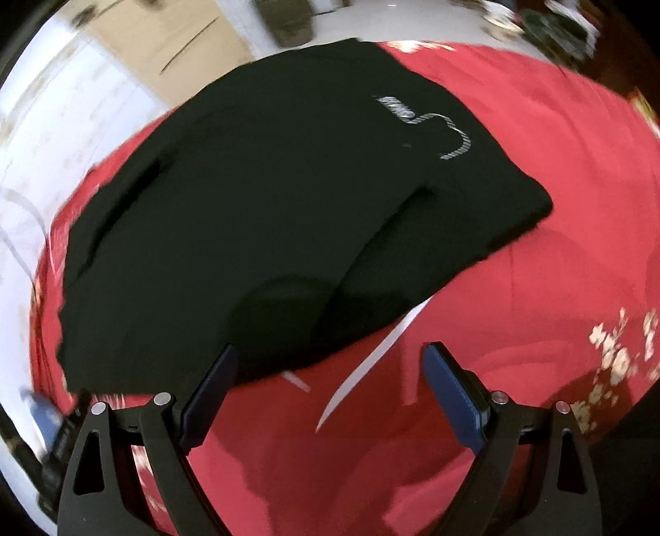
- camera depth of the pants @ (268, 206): 12.5 cm
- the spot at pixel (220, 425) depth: 11.0 cm
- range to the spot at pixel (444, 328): 9.0 cm
